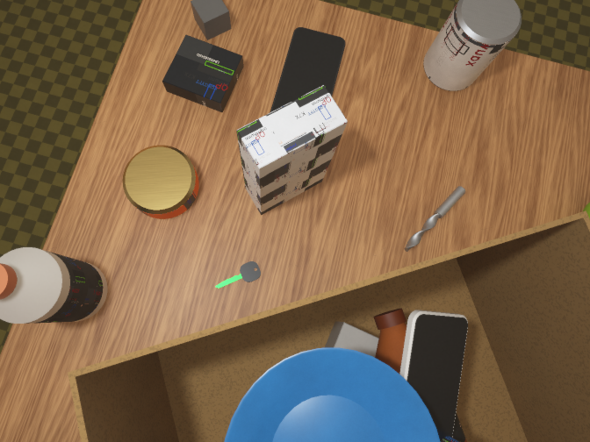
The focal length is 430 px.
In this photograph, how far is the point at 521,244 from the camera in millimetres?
401

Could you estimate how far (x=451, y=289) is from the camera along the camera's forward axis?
0.525 meters

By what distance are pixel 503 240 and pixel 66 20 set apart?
1.607m

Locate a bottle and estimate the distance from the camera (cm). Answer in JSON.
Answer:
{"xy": [39, 287], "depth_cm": 36.9}

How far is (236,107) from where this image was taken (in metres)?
0.559

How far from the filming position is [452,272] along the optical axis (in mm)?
530

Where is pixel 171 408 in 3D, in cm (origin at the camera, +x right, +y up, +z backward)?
(-13.8, -20.9, -47.5)

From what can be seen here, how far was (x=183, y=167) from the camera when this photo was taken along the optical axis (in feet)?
1.645

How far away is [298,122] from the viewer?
0.371m

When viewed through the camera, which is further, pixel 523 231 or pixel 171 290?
pixel 171 290

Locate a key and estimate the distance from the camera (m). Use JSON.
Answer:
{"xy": [244, 274], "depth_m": 0.512}

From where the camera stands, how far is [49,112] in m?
1.359

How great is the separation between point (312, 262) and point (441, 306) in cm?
16.2

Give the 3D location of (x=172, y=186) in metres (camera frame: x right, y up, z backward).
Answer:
(-0.142, 0.040, -0.496)

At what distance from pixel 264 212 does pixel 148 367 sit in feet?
0.709

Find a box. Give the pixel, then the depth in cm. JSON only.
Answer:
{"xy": [290, 148], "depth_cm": 36.5}

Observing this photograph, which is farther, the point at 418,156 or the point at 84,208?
the point at 418,156

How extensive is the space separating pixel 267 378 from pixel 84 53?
1.448m

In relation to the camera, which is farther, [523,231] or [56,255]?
[56,255]

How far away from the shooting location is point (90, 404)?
11.26 inches
